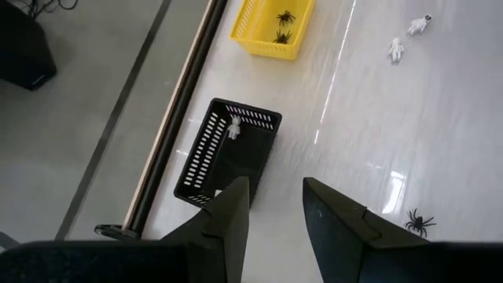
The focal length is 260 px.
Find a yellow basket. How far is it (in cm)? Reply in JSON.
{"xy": [255, 27], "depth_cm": 45.2}
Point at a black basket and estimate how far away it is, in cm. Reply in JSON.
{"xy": [224, 159], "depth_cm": 40.4}
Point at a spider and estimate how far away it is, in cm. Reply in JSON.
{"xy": [416, 224], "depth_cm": 31.3}
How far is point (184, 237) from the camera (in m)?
0.059
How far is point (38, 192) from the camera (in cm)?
167.1
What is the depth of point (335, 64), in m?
0.401
